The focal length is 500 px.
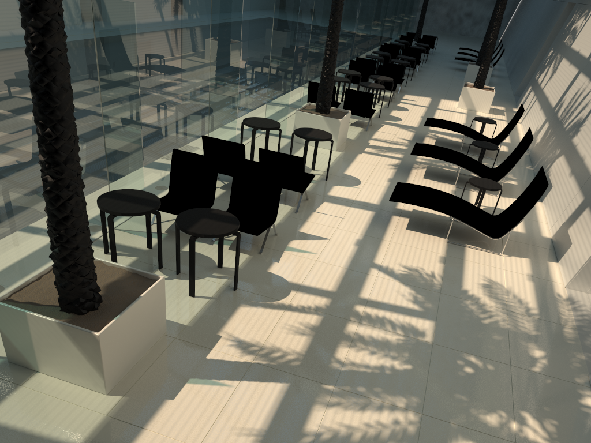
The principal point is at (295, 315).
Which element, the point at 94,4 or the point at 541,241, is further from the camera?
the point at 541,241

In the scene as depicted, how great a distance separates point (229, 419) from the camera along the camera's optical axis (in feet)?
13.8

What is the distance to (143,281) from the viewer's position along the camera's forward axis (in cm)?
469

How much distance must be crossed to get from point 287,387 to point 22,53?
12.7 feet

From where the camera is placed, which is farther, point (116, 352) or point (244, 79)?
point (244, 79)

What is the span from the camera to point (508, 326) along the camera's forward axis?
5.91 metres

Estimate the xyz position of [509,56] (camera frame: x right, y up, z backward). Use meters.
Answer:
(11.72, 14.12, -27.50)

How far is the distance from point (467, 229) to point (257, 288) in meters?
4.06

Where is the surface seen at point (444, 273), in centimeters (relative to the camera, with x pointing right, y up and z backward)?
(201, 57, -680)

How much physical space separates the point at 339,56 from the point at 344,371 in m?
13.3

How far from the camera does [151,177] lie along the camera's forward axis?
285 inches

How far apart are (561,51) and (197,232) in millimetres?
14512

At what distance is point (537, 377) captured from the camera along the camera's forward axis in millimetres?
5170

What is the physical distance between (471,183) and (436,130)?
18.4 feet

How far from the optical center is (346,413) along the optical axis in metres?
4.42

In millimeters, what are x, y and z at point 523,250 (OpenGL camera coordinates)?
(3501, 989, -7717)

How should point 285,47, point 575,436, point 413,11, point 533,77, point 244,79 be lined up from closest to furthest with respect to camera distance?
point 575,436 < point 244,79 < point 285,47 < point 533,77 < point 413,11

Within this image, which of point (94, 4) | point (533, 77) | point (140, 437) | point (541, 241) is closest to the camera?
point (140, 437)

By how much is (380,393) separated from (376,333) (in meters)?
0.94

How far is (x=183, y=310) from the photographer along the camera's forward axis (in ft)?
17.6

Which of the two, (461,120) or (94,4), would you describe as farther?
(461,120)

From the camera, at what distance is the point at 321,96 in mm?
10625

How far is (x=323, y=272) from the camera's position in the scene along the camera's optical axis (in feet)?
21.0
